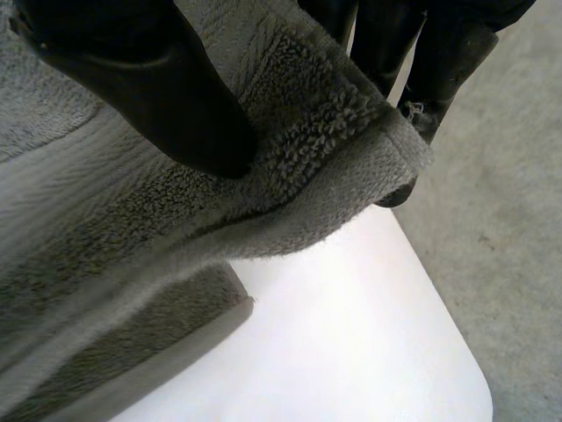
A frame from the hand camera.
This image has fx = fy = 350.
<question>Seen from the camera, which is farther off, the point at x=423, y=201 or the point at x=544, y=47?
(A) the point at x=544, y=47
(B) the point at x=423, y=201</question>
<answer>(B)</answer>
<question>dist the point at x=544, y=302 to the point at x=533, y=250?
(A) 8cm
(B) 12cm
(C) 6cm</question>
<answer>(A)</answer>
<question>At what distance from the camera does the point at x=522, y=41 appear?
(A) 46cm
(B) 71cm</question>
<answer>(A)</answer>
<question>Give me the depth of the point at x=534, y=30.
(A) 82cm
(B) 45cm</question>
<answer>(B)</answer>
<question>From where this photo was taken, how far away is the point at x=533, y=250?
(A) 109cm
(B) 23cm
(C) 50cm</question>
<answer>(C)</answer>
